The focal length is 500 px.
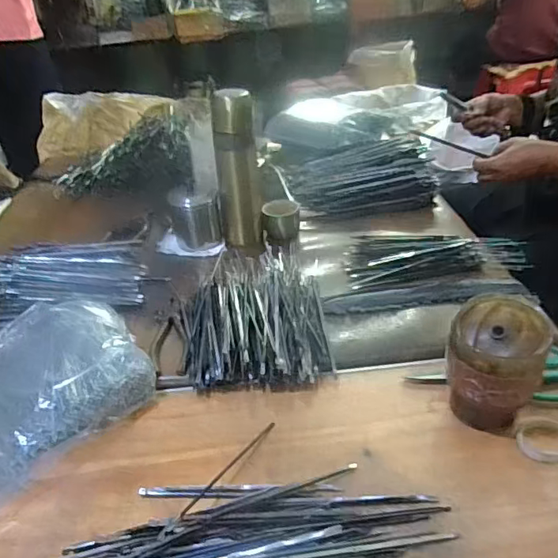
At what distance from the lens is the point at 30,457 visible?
491 millimetres

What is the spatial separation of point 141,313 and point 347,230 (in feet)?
1.261

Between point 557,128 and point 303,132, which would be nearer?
point 557,128

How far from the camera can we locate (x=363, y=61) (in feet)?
7.640

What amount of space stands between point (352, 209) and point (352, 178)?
6.4cm

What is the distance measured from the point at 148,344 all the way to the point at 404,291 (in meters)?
0.348

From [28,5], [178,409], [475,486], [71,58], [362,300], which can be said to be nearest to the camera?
[475,486]

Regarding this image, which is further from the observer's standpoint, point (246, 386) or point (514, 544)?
point (246, 386)

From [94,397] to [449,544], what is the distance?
368 millimetres

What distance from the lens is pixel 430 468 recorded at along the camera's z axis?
1.536 feet

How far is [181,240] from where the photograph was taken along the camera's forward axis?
83.1cm

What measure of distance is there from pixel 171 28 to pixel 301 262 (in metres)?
2.225

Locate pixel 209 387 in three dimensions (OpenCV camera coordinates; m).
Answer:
(-0.080, 0.126, 0.564)

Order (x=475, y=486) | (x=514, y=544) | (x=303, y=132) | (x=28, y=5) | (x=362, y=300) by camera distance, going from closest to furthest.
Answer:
(x=514, y=544)
(x=475, y=486)
(x=362, y=300)
(x=303, y=132)
(x=28, y=5)

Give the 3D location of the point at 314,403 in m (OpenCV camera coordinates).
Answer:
(0.039, 0.140, 0.549)

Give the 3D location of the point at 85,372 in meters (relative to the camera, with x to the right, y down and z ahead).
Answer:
(-0.207, 0.101, 0.523)

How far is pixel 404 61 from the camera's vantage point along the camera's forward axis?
2.276 meters

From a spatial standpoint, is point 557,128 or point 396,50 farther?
point 396,50

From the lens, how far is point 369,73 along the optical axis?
2306 mm

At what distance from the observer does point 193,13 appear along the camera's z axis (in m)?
2.462

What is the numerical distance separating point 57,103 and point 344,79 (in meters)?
1.377

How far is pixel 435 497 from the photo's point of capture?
0.435 metres

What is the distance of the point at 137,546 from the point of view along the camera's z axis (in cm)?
40.1
